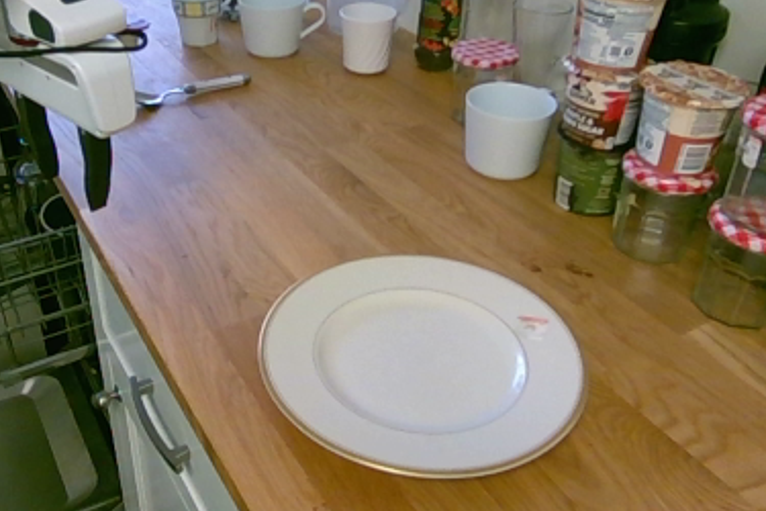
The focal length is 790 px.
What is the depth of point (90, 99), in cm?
64.3
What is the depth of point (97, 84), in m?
0.640
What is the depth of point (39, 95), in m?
0.714
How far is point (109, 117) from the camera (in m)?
0.657
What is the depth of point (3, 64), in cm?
74.5
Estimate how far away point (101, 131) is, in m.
0.663
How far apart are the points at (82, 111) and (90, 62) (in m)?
0.051
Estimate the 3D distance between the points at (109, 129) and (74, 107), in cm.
4.0
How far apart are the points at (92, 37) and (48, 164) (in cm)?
20.8
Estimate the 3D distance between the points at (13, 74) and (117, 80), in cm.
14.6
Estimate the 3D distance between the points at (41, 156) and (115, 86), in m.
0.178
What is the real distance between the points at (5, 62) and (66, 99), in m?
0.105
